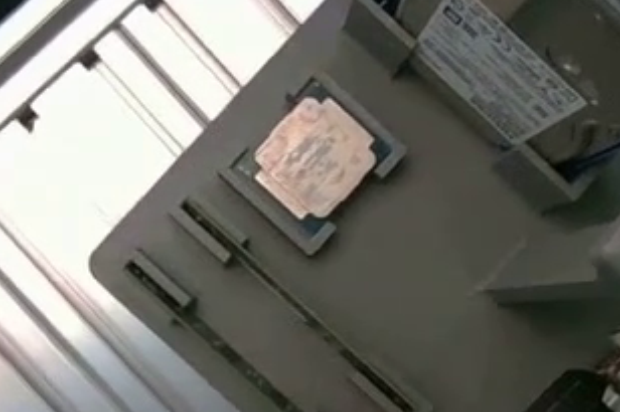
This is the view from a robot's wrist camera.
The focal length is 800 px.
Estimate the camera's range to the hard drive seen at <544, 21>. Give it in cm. 24.8 centimetres
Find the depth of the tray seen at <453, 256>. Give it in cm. 36.3 centimetres
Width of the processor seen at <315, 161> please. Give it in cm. 4.9 centimetres
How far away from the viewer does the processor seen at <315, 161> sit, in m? 0.348 metres
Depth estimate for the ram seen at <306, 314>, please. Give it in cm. 35.0 centimetres
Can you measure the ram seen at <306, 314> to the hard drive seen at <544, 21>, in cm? 15.4 centimetres
